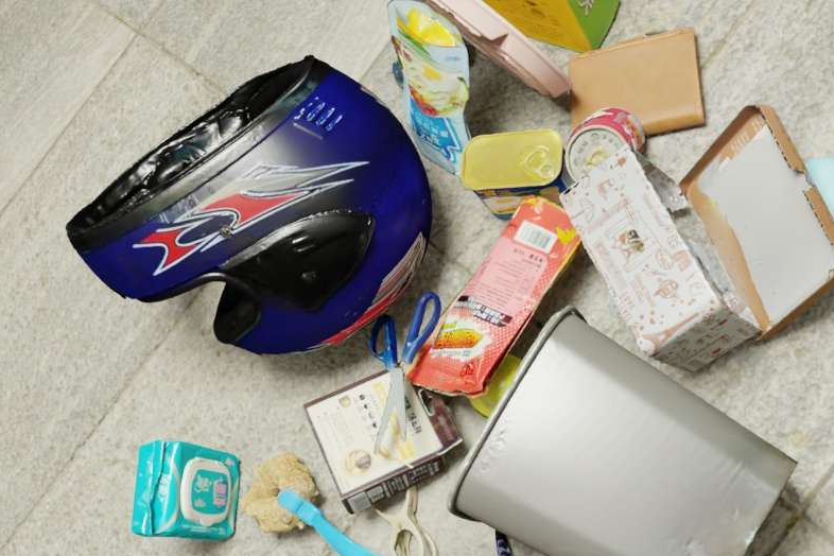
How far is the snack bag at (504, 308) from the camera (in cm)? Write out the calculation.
Edges: (560, 207), (436, 392)
Actual size: about 21.0 cm
Size in the image = sqrt((560 - 436)^2 + (392 - 207)^2) = 223 px
Focal length: about 970 px
Distance = focal length * actual size / size in the image = 970 * 21.0 / 223 = 91.3 cm
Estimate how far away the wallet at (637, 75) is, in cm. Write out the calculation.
Edges: (570, 82), (701, 82)
Actual size: about 13.1 cm
Size in the image = 701 - 570 = 131 px
Distance = focal length * actual size / size in the image = 970 * 13.1 / 131 = 97.0 cm
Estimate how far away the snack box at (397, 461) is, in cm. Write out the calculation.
Edges: (324, 460), (448, 406)
Actual size: about 13.1 cm
Size in the image = sqrt((448 - 324)^2 + (460 - 406)^2) = 135 px
Distance = focal length * actual size / size in the image = 970 * 13.1 / 135 = 94.1 cm
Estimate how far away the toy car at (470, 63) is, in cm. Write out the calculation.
Edges: (391, 73), (474, 50)
Actual size: about 9.4 cm
Size in the image = sqrt((474 - 391)^2 + (73 - 50)^2) = 86 px
Distance = focal length * actual size / size in the image = 970 * 9.4 / 86 = 106.0 cm
